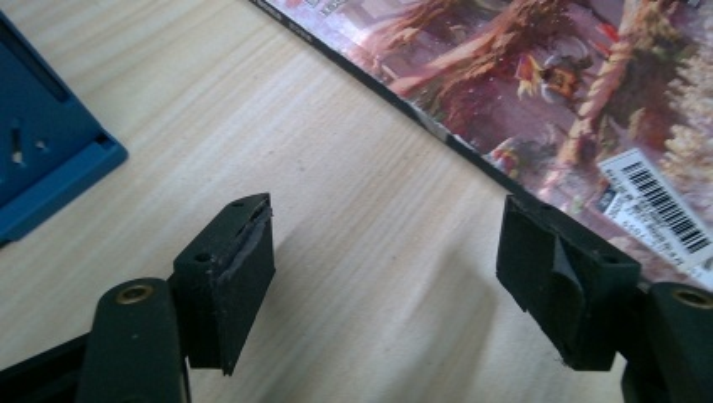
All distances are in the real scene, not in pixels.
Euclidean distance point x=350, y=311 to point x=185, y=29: 13 cm.
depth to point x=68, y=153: 11 cm.
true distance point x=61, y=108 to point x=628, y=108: 19 cm.
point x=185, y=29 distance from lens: 15 cm.
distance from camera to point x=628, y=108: 13 cm.
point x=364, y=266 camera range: 11 cm.
